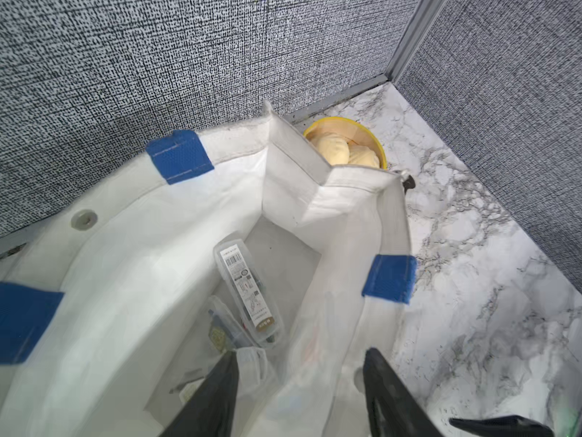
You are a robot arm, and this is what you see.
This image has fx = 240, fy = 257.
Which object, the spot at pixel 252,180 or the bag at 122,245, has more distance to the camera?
The spot at pixel 252,180 is deeper.
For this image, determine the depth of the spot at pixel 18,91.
About 0.26 m from the camera.
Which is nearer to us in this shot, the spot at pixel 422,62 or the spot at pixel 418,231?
the spot at pixel 418,231
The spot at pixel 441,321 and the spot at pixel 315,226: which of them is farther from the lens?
The spot at pixel 441,321 is farther.
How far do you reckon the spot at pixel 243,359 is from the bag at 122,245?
Looks like 0.17 m.
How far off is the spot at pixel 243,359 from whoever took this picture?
The camera is 0.28 m from the spot at pixel 243,359.
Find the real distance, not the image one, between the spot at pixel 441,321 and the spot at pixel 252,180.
I get 0.39 m.
